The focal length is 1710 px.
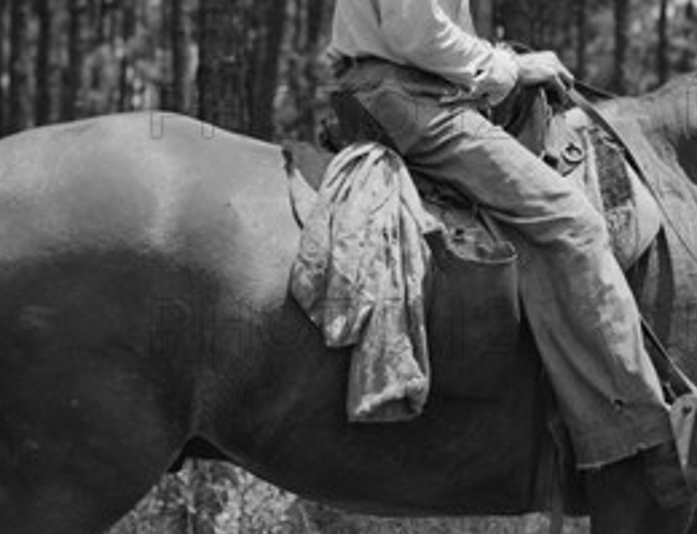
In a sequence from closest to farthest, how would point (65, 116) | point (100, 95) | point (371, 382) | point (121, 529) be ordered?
point (371, 382), point (121, 529), point (65, 116), point (100, 95)

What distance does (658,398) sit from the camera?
184 inches

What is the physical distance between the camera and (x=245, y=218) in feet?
15.7

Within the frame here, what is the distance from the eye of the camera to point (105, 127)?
4947mm

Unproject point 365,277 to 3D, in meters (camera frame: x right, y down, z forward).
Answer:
(0.05, 0.03, 4.64)

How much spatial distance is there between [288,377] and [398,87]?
2.95 ft

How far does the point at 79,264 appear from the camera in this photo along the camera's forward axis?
15.4 ft

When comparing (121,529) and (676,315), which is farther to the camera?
(121,529)

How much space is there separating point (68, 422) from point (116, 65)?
1451 inches

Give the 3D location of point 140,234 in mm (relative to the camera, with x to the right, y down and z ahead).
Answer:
(-570, -88, 4712)

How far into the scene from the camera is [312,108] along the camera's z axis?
71.3ft

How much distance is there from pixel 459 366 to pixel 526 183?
550 mm

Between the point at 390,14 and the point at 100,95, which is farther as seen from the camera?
the point at 100,95

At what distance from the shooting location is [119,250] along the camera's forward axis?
469 cm

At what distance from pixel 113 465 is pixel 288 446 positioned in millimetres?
490

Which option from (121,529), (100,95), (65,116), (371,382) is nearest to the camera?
(371,382)

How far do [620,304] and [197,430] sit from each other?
1.24m

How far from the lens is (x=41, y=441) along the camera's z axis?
15.4 ft

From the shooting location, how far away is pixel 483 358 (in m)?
4.84

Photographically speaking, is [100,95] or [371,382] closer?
[371,382]

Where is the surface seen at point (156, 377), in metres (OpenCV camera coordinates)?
(-0.53, 0.30, 4.73)

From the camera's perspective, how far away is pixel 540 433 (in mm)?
4945

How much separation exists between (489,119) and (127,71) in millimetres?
36817
